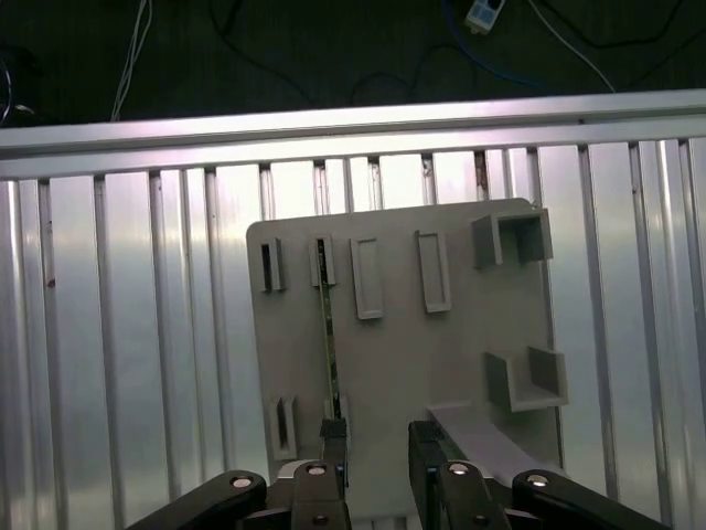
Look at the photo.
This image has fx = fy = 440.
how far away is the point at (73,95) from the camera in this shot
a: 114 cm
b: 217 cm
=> a: 114 cm
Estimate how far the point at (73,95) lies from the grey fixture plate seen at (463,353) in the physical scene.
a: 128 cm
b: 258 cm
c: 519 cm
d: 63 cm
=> a: 128 cm
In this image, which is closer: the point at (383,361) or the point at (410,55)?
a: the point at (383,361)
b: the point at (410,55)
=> a: the point at (383,361)
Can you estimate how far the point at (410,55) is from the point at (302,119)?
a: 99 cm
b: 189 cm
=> a: 99 cm
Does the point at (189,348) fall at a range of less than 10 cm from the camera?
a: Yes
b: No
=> b: No
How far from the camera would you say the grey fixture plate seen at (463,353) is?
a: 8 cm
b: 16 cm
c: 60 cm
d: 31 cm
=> d: 31 cm
